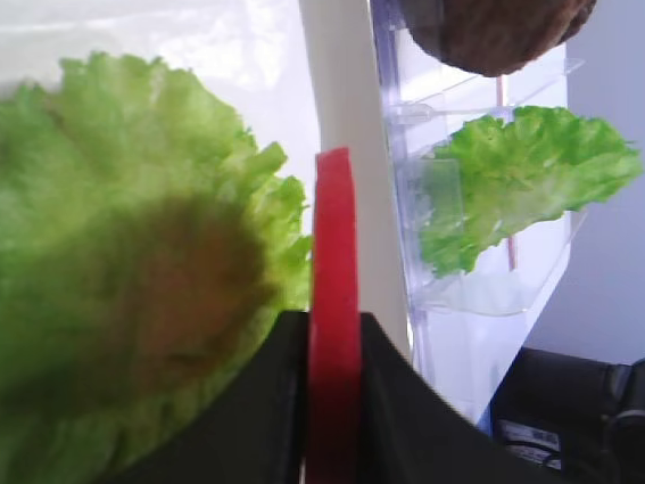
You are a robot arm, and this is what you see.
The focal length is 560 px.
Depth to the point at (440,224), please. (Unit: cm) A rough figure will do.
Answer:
29cm.
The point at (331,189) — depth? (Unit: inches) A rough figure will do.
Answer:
4in.
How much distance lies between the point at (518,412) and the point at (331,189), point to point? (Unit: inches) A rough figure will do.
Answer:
17in.
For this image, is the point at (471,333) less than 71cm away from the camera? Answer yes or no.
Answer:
Yes.
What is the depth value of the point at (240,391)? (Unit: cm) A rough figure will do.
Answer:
8cm.
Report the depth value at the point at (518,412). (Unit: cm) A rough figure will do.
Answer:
49cm.
